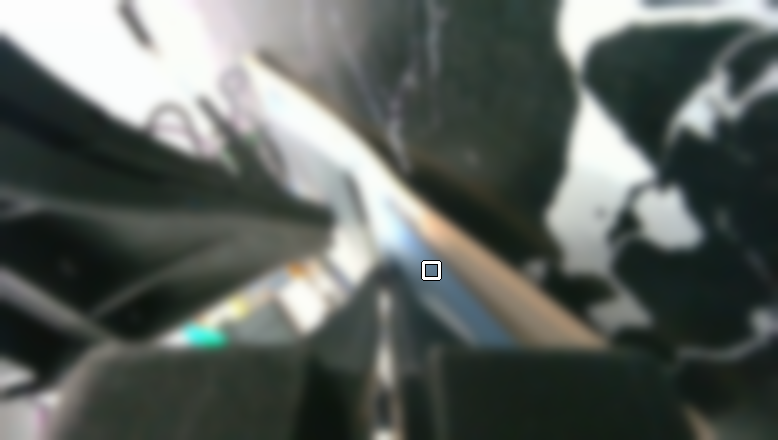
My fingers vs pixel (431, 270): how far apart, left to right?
Close to 12 mm right.
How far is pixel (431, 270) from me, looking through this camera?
Depth: 96 mm.
